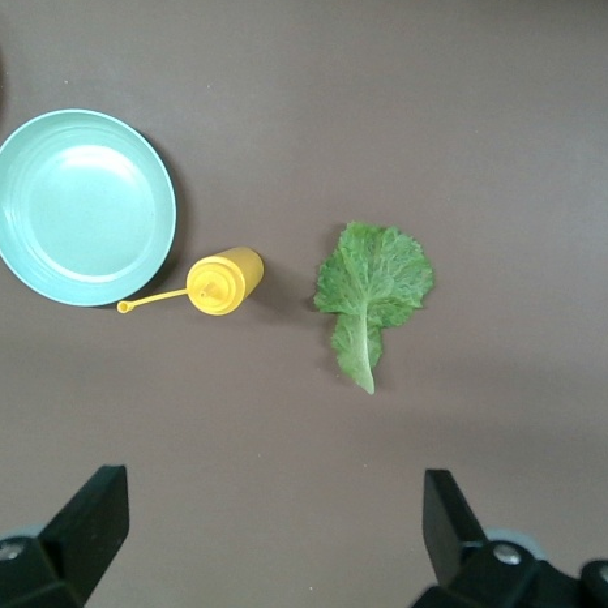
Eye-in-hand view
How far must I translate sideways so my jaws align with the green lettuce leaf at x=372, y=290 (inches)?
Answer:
right: 2.9 in
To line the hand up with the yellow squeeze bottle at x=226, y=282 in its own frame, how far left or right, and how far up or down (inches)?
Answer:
left: 2.2 in, up: 1.7 in
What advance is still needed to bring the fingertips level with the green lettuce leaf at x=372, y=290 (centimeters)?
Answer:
35.9 cm
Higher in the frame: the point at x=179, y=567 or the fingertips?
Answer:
the fingertips
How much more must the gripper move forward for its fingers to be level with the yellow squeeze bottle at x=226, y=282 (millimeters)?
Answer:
235 mm
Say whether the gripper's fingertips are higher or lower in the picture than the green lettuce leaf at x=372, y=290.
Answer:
lower
